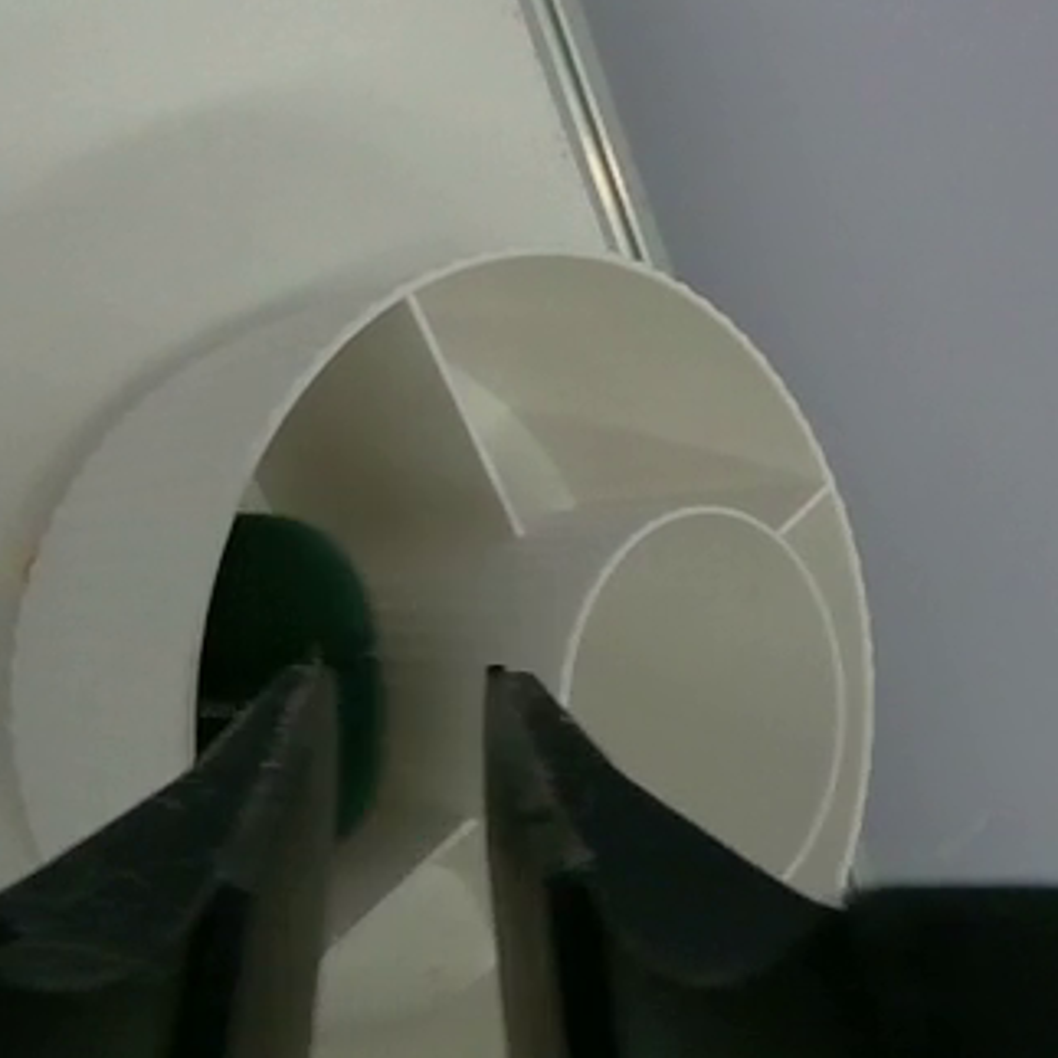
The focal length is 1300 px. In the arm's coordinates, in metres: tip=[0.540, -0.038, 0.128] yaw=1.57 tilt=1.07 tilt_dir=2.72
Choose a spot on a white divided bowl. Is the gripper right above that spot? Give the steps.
White divided bowl: pixel (565, 407)
Going straight down, the gripper lands at: (33, 665)
Error right in the picture ≈ 0.091 m
Error up in the picture ≈ 0.052 m
Picture right, in the arm's axes = (cos(yaw), sin(yaw)) = (cos(1.57), sin(1.57)) = (0.001, 1.000)
Picture up, in the arm's axes = (-sin(yaw), cos(yaw)) = (-1.000, 0.001)
Move = error right × picture right + error up × picture up = 0.091 × (0.001, 1.000) + 0.052 × (-1.000, 0.001) = (-0.052, 0.091) m
Goal = tip + move = (0.540, -0.038) + (-0.052, 0.091) = (0.488, 0.053) m
Distance to move = √((-0.052)² + 0.091²) = 0.105 m
Lined up (within 0.02 m)? 0.105 ≥ 0.02, so no
